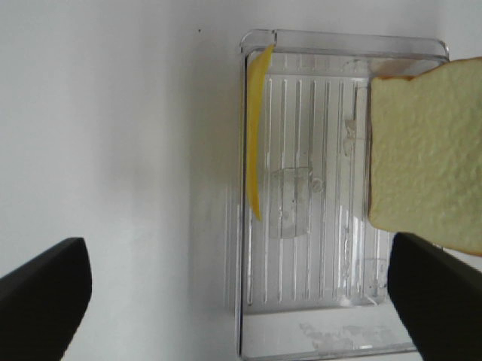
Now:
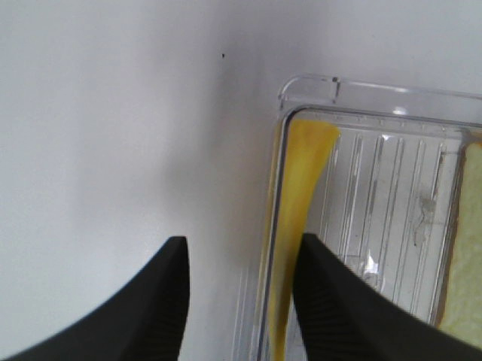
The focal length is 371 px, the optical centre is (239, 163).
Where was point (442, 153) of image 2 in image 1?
[356, 88]
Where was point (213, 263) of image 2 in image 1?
[205, 180]
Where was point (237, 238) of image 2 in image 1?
[220, 160]
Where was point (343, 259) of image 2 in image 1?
[296, 171]
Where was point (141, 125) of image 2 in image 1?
[144, 83]
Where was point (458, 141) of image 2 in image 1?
[366, 79]
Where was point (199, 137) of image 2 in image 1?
[186, 88]
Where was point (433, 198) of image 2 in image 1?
[353, 120]
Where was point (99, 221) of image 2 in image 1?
[119, 155]
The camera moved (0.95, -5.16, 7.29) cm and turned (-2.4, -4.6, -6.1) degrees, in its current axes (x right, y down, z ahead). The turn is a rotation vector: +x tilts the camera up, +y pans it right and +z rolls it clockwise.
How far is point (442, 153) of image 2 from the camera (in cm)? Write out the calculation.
In image 1: (356, 88)
Lens distortion: small
Corrected for the turn = (356, 88) rotated by (2.4, 4.6, 6.1) degrees = (399, 84)
Parallax in y = 84 - 153 = -69 px
Pixels from centre = 84 - 163 = -79 px
Depth = (focal length * move down - pixels from centre * move ahead) / parallax = (371 * (-5.16) - (-79) * 7.29) / (-69) = (-1914.36 - (-575.91)) / (-69) = -1338.45 / (-69) = 19.4 cm
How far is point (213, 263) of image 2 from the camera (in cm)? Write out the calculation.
In image 1: (205, 180)
Lens distortion: small
Corrected for the turn = (205, 180) rotated by (2.4, 4.6, 6.1) degrees = (234, 162)
Parallax in y = 162 - 263 = -101 px
Pixels from centre = 162 - 163 = -1 px
Depth = (focal length * move down - pixels from centre * move ahead) / parallax = (371 * (-5.16) - (-1) * 7.29) / (-101) = (-1914.36 - (-7.29)) / (-101) = -1907.07 / (-101) = 18.9 cm
